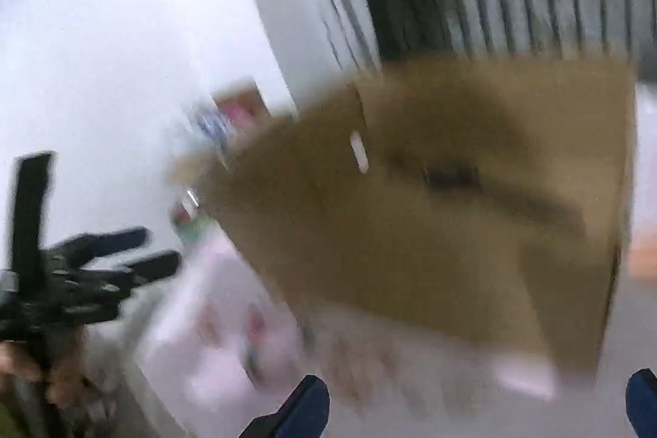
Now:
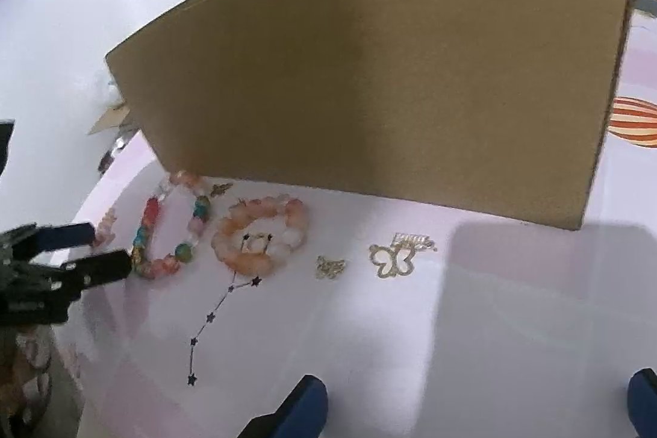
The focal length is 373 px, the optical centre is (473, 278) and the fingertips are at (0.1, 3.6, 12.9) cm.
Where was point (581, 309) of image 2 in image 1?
[588, 433]
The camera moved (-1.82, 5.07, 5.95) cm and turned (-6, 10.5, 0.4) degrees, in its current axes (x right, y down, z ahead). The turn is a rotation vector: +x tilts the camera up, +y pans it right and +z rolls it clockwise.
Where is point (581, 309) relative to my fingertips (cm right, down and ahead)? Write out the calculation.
Same point in image 1: (588, 433)
Lens distortion: too large to triangulate
Depth by eye ≈ 13.7 cm
Right of the camera = (x - centre x) · depth / focal length = (581 - 473) · 13.7 / 373 = 4.0 cm
Down from the camera = (y - centre y) · depth / focal length = (309 - 278) · 13.7 / 373 = 1.1 cm
From the fingertips = (right, down, depth) - fingertips = (4.0, 1.1, 13.7) - (0.1, 3.6, 12.9) = (3.9, -2.5, 0.8) cm
Between the fingers? no
